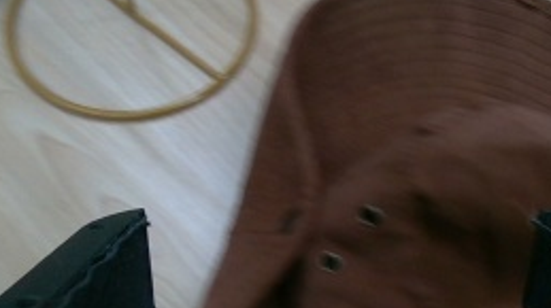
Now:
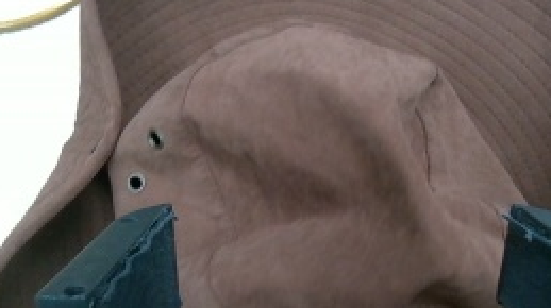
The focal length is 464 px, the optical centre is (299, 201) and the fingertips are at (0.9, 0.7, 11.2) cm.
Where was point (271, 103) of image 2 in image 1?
[517, 176]
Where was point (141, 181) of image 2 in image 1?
[337, 261]
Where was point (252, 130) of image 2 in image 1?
[495, 205]
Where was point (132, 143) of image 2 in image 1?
[339, 221]
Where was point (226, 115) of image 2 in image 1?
[461, 189]
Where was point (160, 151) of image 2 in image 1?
[372, 230]
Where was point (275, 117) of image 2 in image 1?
[524, 191]
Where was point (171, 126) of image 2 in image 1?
[390, 201]
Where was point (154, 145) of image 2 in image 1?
[368, 223]
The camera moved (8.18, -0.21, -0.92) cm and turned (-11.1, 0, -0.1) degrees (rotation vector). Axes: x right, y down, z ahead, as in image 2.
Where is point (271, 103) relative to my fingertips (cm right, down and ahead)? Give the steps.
Same point in image 1: (517, 176)
Lens distortion: small
Corrected for the turn = (517, 176) rotated by (11.1, 0, 0.1) degrees = (524, 84)
Parallax in x = 524 - 271 = 253 px
Pixels from centre = 524 - 299 = 225 px
Depth = (focal length × move right - pixels from centre × move ahead) / parallax = (464 × 8.18 - 225 × (-0.92)) / 253 = (3795.52 - (-207)) / 253 = 4002.52 / 253 = 15.8 cm
Right of the camera = (x - centre x) × depth / focal length = (271 - 299) × 15.8 / 464 = -1.0 cm
Down from the camera = (y - centre y) × depth / focal length = (103 - 201) × 15.8 / 464 = -3.3 cm
Offset = (right, down, depth) - fingertips = (-1.0, -3.3, 15.8) - (0.9, 0.7, 11.2) = (-1.9, -4.0, 4.6) cm
If I closed now, would that point be between the fingertips? no
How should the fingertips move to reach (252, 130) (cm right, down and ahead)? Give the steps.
Same point in image 1: (495, 205)
Lens distortion: small
Corrected for the turn = (495, 205) rotated by (11.1, 0, 0.1) degrees = (498, 114)
Parallax in x = 498 - 252 = 246 px
Pixels from centre = 498 - 299 = 199 px
Depth = (focal length × move right - pixels from centre × move ahead) / parallax = (464 × 8.18 - 199 × (-0.92)) / 246 = (3795.52 - (-183.08)) / 246 = 3978.6 / 246 = 16.2 cm
Right of the camera = (x - centre x) × depth / focal length = (252 - 299) × 16.2 / 464 = -1.6 cm
Down from the camera = (y - centre y) × depth / focal length = (130 - 201) × 16.2 / 464 = -2.5 cm
Offset = (right, down, depth) - fingertips = (-1.6, -2.5, 16.2) - (0.9, 0.7, 11.2) = (-2.5, -3.2, 5.0) cm
If I closed now, would that point be between the fingertips? no
